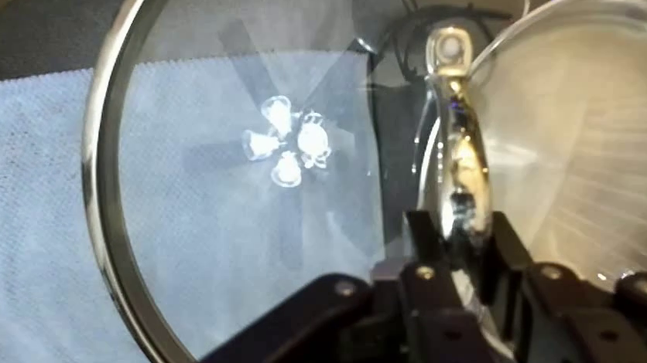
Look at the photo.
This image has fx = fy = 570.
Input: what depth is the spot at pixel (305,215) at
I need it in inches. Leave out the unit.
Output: 18
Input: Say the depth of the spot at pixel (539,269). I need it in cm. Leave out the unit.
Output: 13
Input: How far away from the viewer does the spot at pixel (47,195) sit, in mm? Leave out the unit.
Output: 486
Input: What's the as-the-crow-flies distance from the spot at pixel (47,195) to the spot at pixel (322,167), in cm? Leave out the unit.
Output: 23
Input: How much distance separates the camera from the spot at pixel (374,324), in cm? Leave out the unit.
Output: 12
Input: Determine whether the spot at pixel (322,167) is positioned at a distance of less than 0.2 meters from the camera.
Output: no
